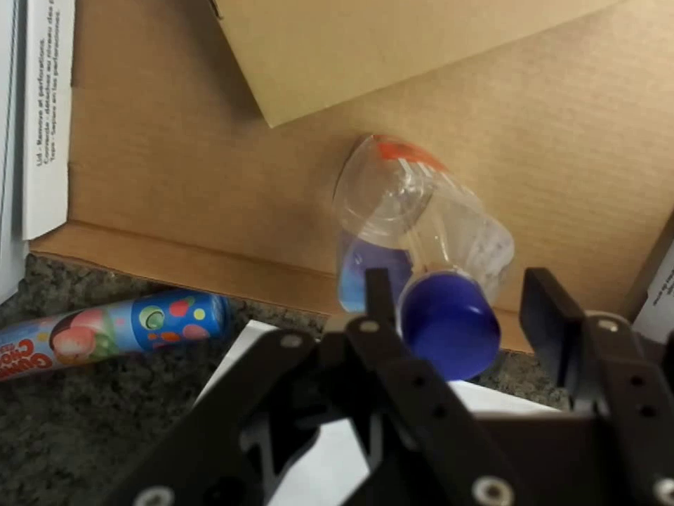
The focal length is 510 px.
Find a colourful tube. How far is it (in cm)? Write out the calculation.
Pixel: (173, 317)
Edges: (64, 313), (75, 365)
Size in the image = √((75 − 64)² + (365 − 313)²) = 53 px
Real size ≈ 3.3 cm
Depth = focal length × real size / size in the image = 510 × 3.3 / 53 = 31.8 cm
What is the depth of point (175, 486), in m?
0.078
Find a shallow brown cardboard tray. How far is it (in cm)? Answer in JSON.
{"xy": [576, 121], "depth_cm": 31.7}
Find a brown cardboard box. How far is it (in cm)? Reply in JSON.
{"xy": [324, 50], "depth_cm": 25.8}
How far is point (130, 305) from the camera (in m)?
0.322
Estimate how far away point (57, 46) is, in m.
0.264
